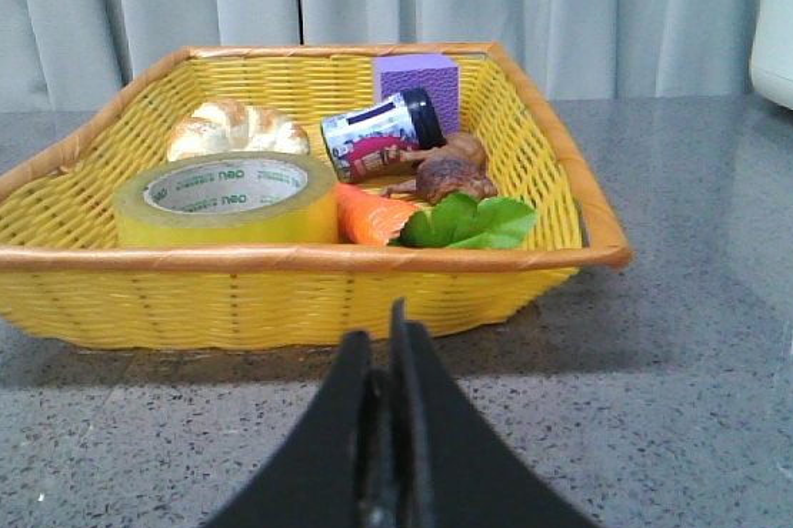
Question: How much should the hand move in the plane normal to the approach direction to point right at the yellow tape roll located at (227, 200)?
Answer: left by 0.087 meters / down by 0.075 meters

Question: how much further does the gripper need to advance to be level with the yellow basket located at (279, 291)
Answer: 0.155 meters

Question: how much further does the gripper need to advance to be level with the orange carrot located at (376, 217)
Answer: 0.226 meters

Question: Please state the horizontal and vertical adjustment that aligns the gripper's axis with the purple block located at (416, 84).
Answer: right by 0.027 meters / down by 0.040 meters

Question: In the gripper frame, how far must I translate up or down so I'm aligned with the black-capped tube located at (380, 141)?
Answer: down by 0.066 meters

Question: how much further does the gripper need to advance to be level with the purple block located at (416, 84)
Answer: 0.419 meters

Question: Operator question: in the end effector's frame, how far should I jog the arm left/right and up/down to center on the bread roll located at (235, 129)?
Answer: left by 0.103 meters / down by 0.063 meters

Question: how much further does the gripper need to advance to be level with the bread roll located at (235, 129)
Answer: 0.379 meters

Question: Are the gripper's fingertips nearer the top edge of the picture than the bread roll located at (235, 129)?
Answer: no

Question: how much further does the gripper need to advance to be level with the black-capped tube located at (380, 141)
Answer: 0.357 meters

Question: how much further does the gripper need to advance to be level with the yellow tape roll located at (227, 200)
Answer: 0.273 meters

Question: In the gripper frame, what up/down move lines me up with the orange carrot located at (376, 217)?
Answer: down by 0.066 meters

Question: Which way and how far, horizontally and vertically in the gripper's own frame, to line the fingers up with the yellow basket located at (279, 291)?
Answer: left by 0.042 meters / down by 0.069 meters

